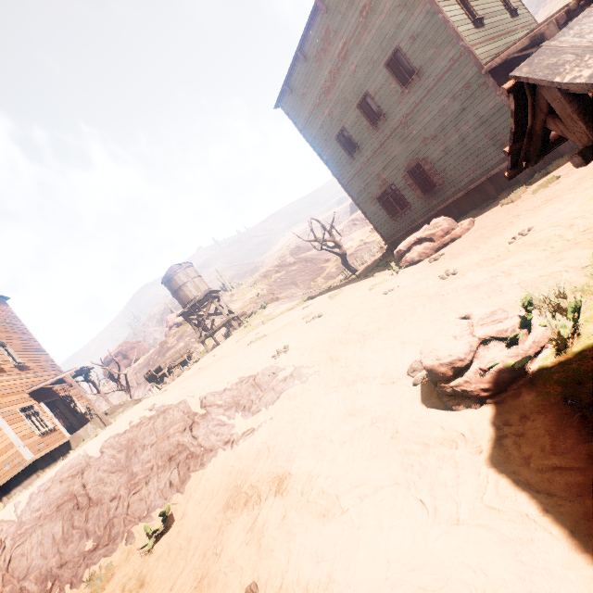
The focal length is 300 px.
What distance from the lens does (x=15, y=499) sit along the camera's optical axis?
27.6 ft

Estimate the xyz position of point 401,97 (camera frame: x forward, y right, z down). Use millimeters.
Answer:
(12461, 4420, -8353)

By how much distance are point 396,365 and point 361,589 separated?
134 inches

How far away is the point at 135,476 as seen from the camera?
7.38 metres

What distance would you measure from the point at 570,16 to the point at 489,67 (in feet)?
6.64

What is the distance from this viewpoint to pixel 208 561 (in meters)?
4.03

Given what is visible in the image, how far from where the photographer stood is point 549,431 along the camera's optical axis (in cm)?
241

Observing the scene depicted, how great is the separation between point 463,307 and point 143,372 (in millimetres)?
38141

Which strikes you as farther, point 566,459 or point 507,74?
point 507,74

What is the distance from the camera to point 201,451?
724 centimetres

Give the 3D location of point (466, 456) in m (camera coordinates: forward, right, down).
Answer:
(2.74, 1.57, 1.48)

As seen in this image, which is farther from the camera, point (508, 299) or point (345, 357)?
point (345, 357)

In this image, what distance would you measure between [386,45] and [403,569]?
15607 mm

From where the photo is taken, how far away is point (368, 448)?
3801 mm

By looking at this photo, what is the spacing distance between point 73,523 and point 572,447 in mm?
9832

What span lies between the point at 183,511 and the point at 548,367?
6.83m

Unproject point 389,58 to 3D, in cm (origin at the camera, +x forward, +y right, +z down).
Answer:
(1198, 376, -960)

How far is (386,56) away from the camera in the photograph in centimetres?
1198

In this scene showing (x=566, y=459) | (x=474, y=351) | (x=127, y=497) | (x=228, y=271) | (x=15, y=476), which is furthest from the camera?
(x=228, y=271)

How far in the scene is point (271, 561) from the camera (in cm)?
325

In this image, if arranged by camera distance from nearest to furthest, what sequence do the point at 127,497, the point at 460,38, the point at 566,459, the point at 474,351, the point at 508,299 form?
the point at 566,459
the point at 474,351
the point at 508,299
the point at 127,497
the point at 460,38

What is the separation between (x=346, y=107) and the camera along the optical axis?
14359 mm

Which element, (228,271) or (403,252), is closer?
(403,252)
